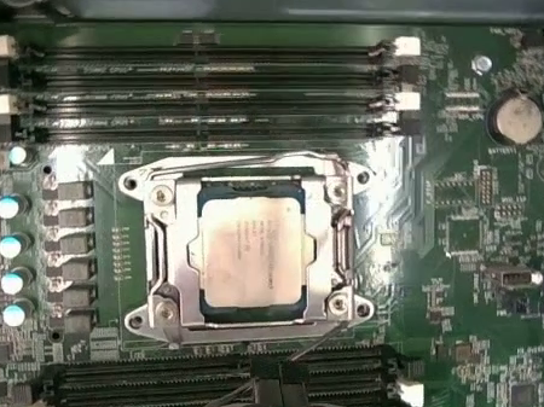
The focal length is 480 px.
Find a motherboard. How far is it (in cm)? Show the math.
Position in the image: (117, 211)
Endpoints: (219, 23), (219, 396)
Size in pixels = 396 − 23 = 373 px
Actual size ≈ 15.2 cm
Depth = focal length × actual size ÷ size in pixels = 480 × 15.2 ÷ 373 = 19.6 cm
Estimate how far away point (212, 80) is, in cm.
18.8
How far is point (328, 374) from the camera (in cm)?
20.2
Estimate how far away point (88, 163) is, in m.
0.189
